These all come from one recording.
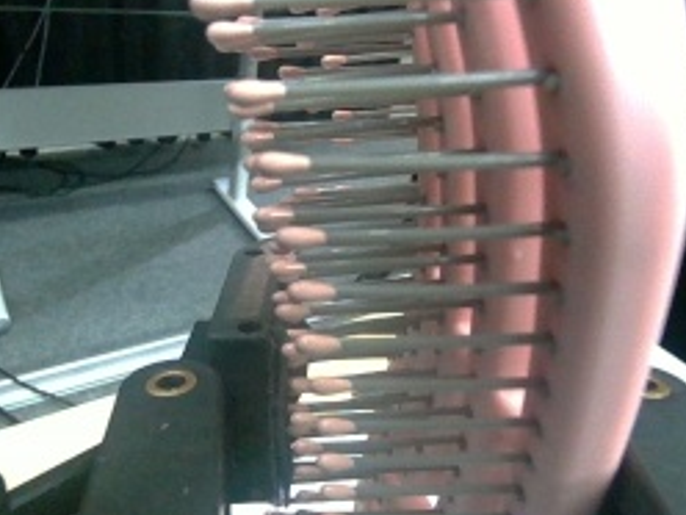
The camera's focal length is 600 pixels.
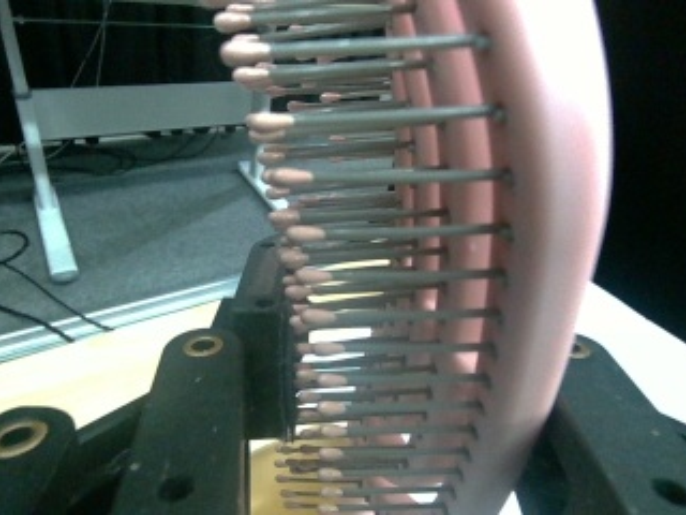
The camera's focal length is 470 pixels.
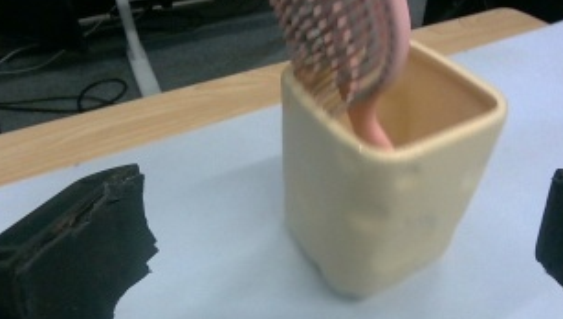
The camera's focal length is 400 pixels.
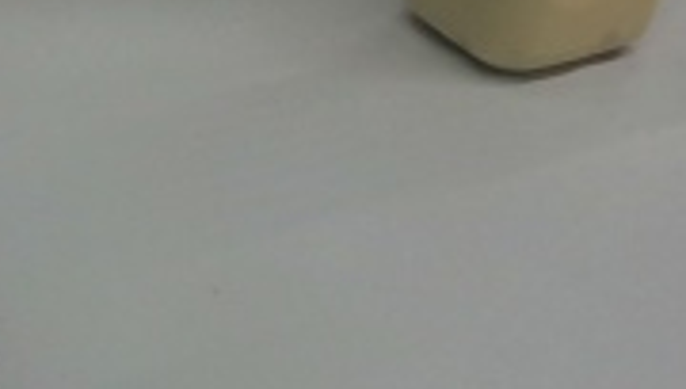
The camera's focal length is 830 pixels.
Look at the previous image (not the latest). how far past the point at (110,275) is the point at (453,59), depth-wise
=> 1.1 feet farther.
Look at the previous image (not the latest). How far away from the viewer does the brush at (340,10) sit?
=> Close to 0.4 feet.
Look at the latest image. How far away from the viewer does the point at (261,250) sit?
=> Around 0.8 feet.
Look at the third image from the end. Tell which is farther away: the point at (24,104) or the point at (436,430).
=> Farther: the point at (24,104)
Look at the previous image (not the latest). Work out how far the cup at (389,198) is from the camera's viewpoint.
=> Looks like 0.5 feet.
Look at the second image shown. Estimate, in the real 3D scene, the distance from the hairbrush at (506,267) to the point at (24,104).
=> Roughly 5.1 feet in a straight line.
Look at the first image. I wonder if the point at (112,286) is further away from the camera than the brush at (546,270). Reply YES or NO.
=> YES
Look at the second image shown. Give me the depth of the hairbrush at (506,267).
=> Looks like 0.2 feet.
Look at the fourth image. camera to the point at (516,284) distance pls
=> It's roughly 0.8 feet from the lens.
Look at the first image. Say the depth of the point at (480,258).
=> 0.2 feet from the camera.
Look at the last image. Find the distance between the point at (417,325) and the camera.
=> I'd say 0.7 feet.
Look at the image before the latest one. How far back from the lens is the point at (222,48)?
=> The camera is 5.7 feet from the point at (222,48).
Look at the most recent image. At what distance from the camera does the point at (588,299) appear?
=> That's 0.8 feet.
